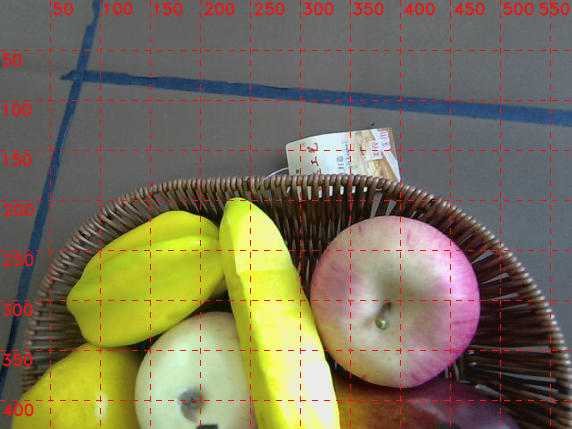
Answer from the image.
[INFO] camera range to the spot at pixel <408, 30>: 28.5 centimetres
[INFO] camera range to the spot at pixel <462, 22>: 27.8 centimetres
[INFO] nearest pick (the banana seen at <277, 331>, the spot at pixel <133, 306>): the banana seen at <277, 331>
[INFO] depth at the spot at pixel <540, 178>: 25.3 centimetres
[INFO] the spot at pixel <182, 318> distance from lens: 22.4 centimetres
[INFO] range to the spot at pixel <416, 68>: 28.0 centimetres
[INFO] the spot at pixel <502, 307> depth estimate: 22.0 centimetres
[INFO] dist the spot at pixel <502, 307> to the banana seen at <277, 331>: 12.3 centimetres
